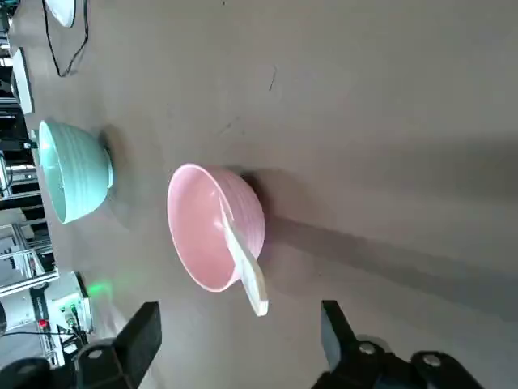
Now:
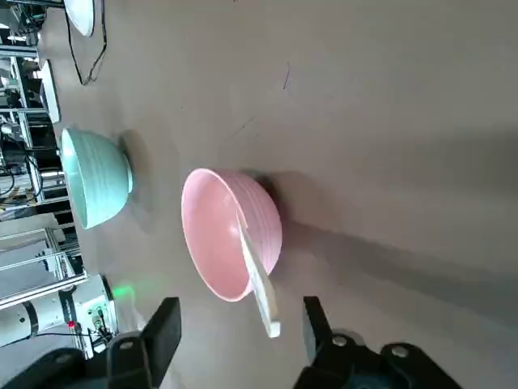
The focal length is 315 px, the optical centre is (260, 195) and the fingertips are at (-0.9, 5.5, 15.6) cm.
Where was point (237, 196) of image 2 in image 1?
[224, 191]
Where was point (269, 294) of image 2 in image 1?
[259, 278]
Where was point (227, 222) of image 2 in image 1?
[213, 216]
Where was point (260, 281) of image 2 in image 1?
[249, 267]
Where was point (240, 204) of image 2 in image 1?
[227, 198]
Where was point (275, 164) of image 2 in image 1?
[260, 162]
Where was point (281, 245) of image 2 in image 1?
[264, 239]
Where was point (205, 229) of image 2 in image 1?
[191, 223]
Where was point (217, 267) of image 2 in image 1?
[201, 260]
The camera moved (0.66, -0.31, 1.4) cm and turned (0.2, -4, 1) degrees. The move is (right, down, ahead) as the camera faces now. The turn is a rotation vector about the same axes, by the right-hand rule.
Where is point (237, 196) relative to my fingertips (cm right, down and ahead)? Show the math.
Same point in image 1: (224, 191)
Lens distortion: small
Without the rotation = (224, 191) rotated by (-0.2, 4, -1) degrees = (246, 193)
Shift in x = 246 − 237 = 9 px, too small to triangulate
Depth ≈ 23.6 cm
Right of the camera = (x − centre x) × depth ÷ focal length = (237 − 260) × 23.6 ÷ 315 = -1.7 cm
Down from the camera = (y − centre y) × depth ÷ focal length = (196 − 195) × 23.6 ÷ 315 = 0.1 cm
From the fingertips = (right, down, depth) − fingertips = (-1.7, 0.1, 23.6) − (-0.9, 5.5, 15.6) = (-0.8, -5.4, 8.0) cm
If I closed now, would that point be between the fingertips? no
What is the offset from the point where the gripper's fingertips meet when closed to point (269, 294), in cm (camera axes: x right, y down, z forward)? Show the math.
Same point in image 1: (259, 278)
Lens distortion: small
Without the rotation = (259, 278) rotated by (-0.2, 4, -1) degrees = (282, 279)
Shift in y = 279 − 294 = -15 px
Pixels from centre = 279 − 195 = 84 px
Depth = (focal length × move down − pixels from centre × move ahead) ÷ shift = (315 × (-0.31) − 84 × 1.4) ÷ (-15) = (-97.65 − 117.6) ÷ (-15) = -215.25 ÷ (-15) = 14.3 cm
Right of the camera = (x − centre x) × depth ÷ focal length = (269 − 260) × 14.3 ÷ 315 = 0.4 cm
Down from the camera = (y − centre y) × depth ÷ focal length = (294 − 195) × 14.3 ÷ 315 = 4.5 cm
From the fingertips = (right, down, depth) − fingertips = (0.4, 4.5, 14.3) − (-0.9, 5.5, 15.6) = (1.3, -1.0, -1.3) cm
If I closed now, would that point be between the fingertips? maybe
